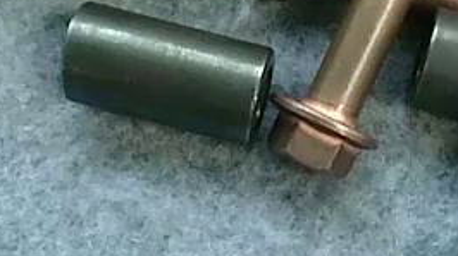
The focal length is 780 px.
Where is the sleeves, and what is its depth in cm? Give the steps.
Location: (167, 73)
Opposite edges: (152, 121), (177, 24)
Size in pixels = sqrt((177 - 152)**2 + (121 - 24)**2) = 100 px
True size ~ 1.7 cm
Depth = focal length * true size / size in pixels = 780 * 1.7 / 100 = 13.3 cm
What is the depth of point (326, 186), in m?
0.141
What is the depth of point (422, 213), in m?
0.140
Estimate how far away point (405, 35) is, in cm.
14.4
